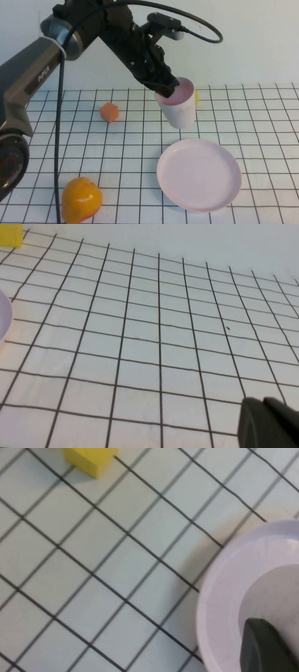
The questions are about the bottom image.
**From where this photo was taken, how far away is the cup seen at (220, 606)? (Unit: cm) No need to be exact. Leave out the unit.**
30

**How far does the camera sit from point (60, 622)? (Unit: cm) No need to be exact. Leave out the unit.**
28

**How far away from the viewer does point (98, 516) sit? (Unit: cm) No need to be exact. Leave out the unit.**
29

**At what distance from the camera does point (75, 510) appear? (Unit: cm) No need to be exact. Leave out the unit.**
29

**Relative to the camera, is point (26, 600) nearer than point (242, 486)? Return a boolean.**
True

